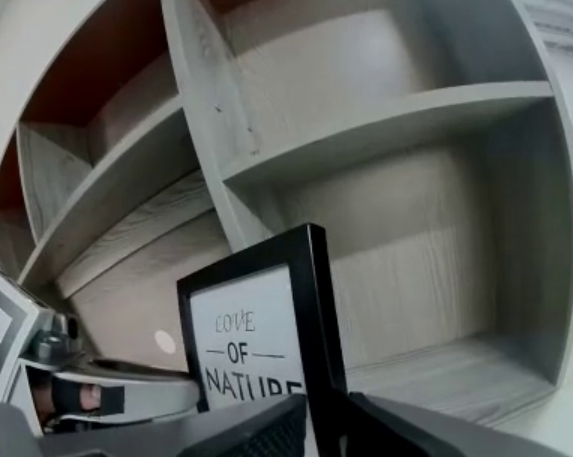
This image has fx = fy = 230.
- Quick one: depth of the surface at x=381, y=140? Give it in cm. Answer in JSON.
- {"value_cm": 17.7}
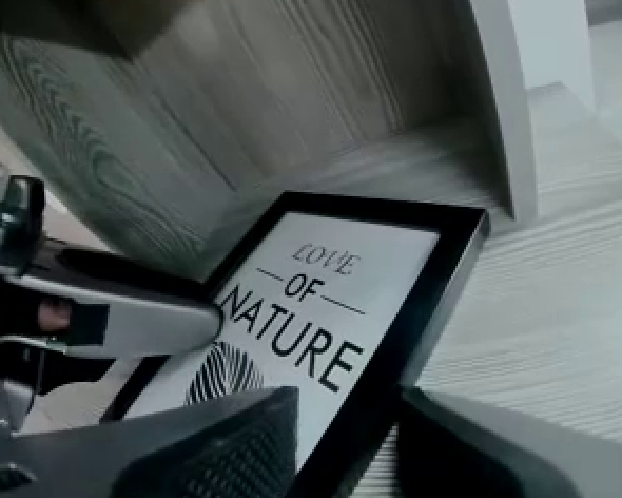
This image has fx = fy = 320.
- Quick one: depth of the surface at x=467, y=345? Give it in cm. Answer in JSON.
- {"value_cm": 11.1}
